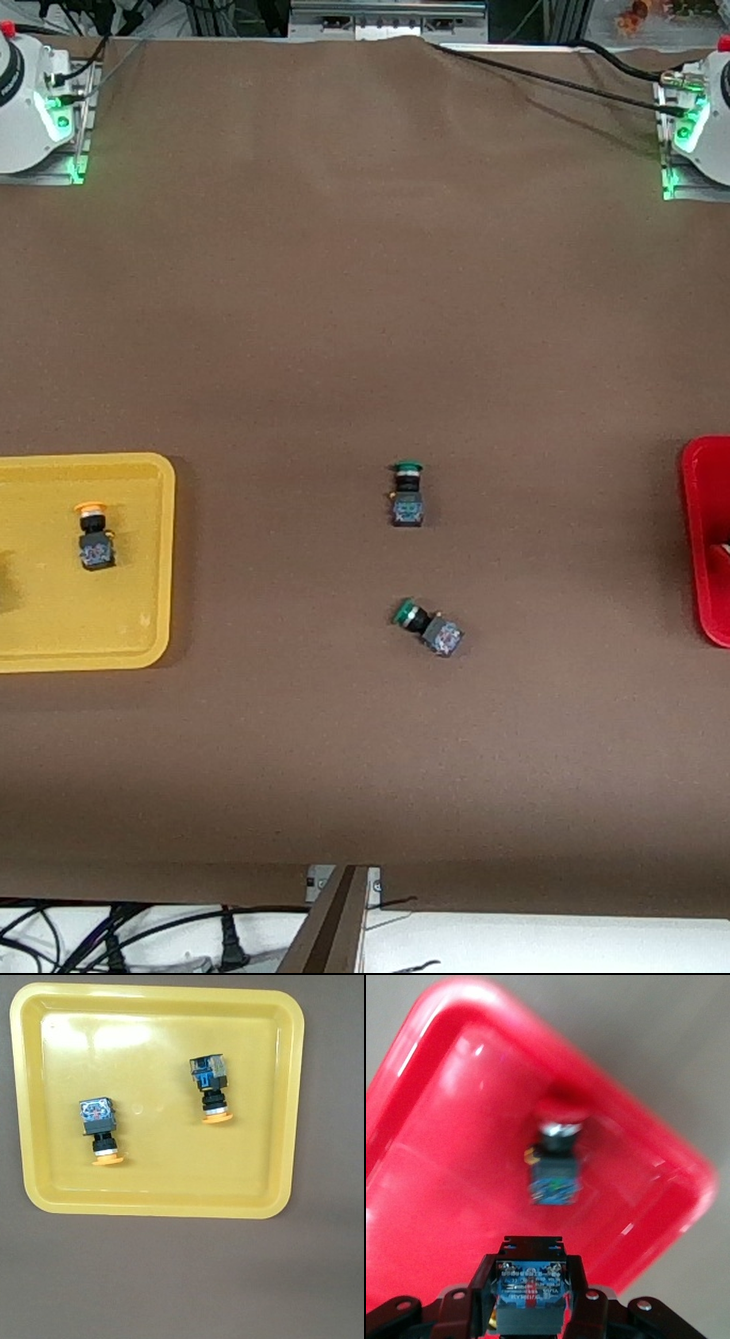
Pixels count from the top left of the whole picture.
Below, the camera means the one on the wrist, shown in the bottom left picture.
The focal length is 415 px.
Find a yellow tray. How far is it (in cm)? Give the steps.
Position in the image: (35, 1098)
Edges: (16, 1096), (298, 1106)
Span in pixels = √((298 − 16)² + (1106 − 1096)²) = 282 px
True span ≈ 33.6 cm
Depth = focal length × true span ÷ span in pixels = 415 × 33.6 ÷ 282 = 49.4 cm
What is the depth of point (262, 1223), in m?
0.552
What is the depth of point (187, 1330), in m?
0.591
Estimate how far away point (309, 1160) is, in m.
0.531
